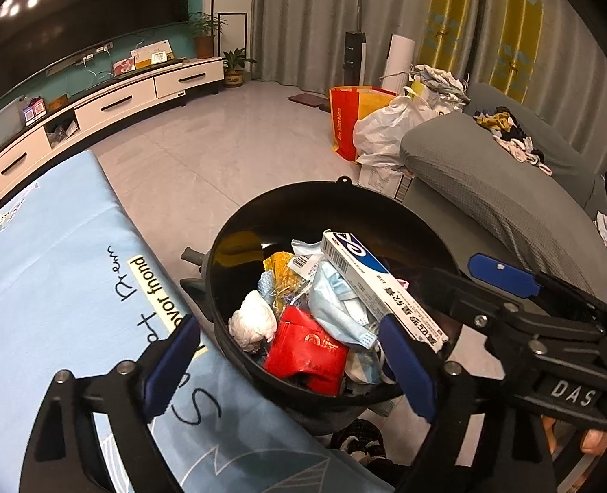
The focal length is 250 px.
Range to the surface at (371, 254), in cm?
22.1
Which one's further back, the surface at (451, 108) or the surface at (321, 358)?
surface at (451, 108)
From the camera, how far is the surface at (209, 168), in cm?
100.5
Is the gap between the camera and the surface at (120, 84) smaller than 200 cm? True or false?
True.
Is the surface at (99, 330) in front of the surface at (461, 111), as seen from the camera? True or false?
True.
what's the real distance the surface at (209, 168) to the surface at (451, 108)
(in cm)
112.5
